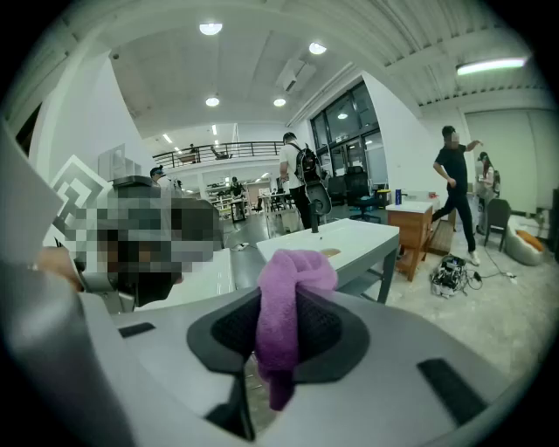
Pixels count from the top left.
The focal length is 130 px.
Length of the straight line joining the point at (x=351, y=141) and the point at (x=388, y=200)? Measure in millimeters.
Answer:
2203 millimeters
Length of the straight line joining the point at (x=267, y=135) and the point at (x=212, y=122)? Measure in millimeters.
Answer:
2311 millimeters
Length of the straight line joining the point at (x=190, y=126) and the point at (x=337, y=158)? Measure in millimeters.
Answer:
5528 millimeters
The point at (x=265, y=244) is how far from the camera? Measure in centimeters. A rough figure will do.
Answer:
62 centimeters
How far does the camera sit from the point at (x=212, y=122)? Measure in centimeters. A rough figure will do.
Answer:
398 centimeters
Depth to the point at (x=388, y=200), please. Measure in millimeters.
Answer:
2675 millimeters
